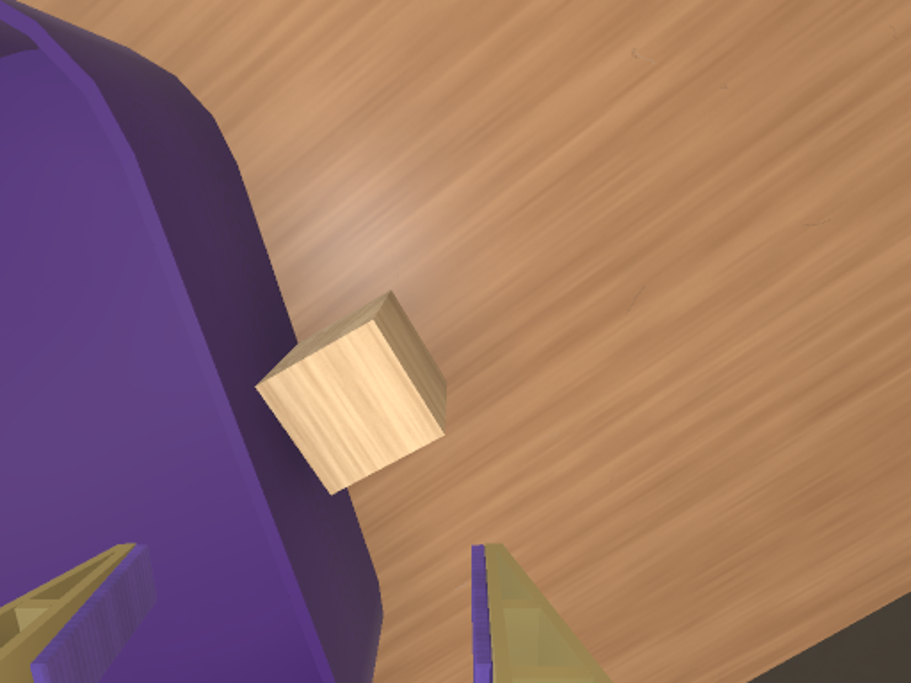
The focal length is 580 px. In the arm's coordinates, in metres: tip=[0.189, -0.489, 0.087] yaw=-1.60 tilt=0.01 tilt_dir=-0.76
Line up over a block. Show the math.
Block: pixel (358, 393)
Where the gripper would land: (368, 420)
Error right in the image ≈ -0.002 m
Error up in the image ≈ 0.008 m
Image right, in the arm's axes = (cos(yaw), sin(yaw)) = (cos(-1.60), sin(-1.60)) = (-0.029, -1.000)
Image up, in the arm's axes = (-sin(yaw), cos(yaw)) = (1.000, -0.029)
Move = error right * image right + error up * image up = -0.002 * (-0.029, -1.000) + 0.008 * (1.000, -0.029) = (0.008, 0.002) m
Target = tip + move = (0.189, -0.489) + (0.008, 0.002) = (0.197, -0.487) m
Distance to move = sqrt(0.008^2 + 0.002^2) = 0.008 m
Already lined up (within 0.02 m)? 0.008 < 0.02, so yes
